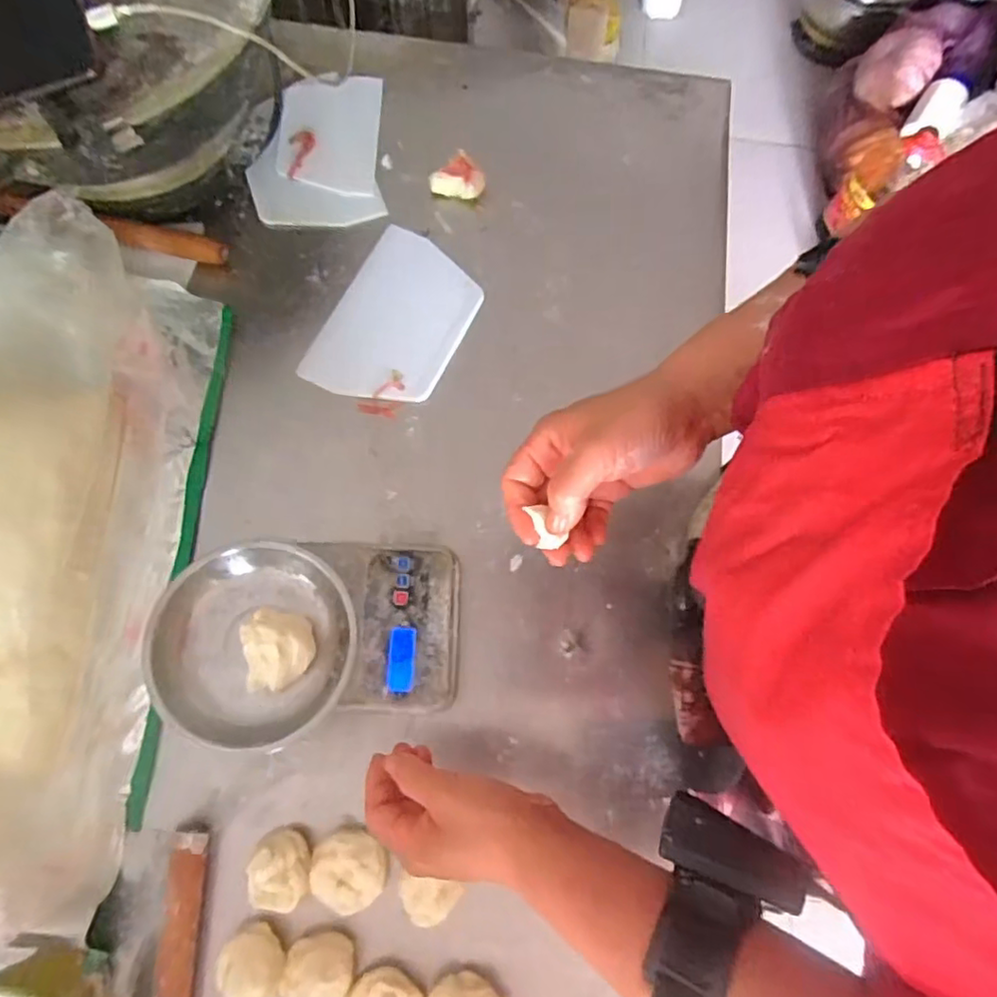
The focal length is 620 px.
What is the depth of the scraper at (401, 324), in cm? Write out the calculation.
Opposite edges: (429, 239), (330, 392)
Actual size: about 18.0 cm
Size in pixels = sqrt((429 - 330)^2 + (392 - 239)^2) = 182 px
Depth = focal length * actual size / size in pixels = 620 * 18.0 / 182 = 61.3 cm
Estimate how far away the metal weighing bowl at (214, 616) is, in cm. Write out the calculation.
Opposite edges: (143, 646), (356, 645)
Actual size: about 16.2 cm
Size in pixels = sqrt((356 - 143)^2 + (646 - 645)^2) = 213 px
Depth = focal length * actual size / size in pixels = 620 * 16.2 / 213 = 47.2 cm
